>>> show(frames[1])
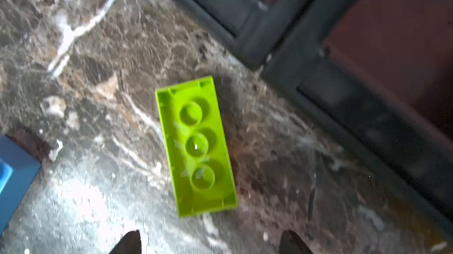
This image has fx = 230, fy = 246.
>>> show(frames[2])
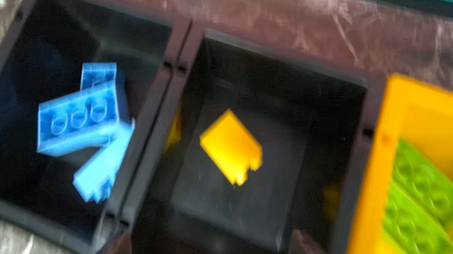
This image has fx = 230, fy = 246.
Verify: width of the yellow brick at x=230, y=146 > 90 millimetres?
no

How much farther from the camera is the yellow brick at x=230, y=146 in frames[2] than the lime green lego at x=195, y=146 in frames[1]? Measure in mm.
48 millimetres

